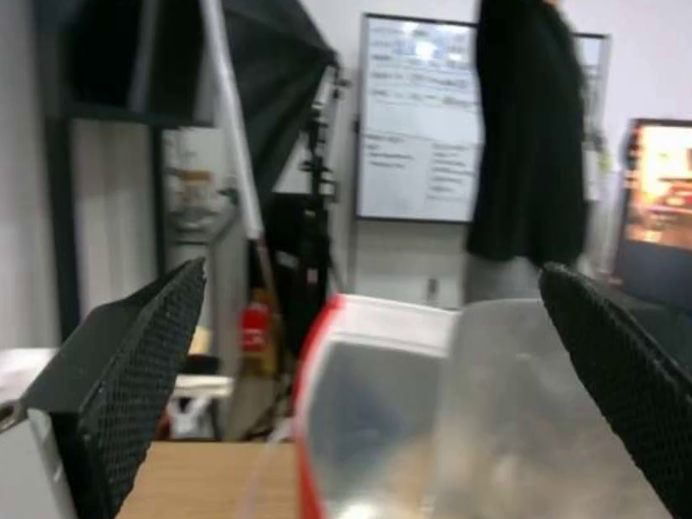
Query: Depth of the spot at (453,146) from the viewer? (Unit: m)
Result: 2.52
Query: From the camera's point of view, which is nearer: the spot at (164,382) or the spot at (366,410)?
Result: spot at (164,382)
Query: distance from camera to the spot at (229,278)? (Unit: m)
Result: 2.15
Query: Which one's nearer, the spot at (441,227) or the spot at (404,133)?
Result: spot at (404,133)
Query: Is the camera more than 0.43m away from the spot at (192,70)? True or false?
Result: true
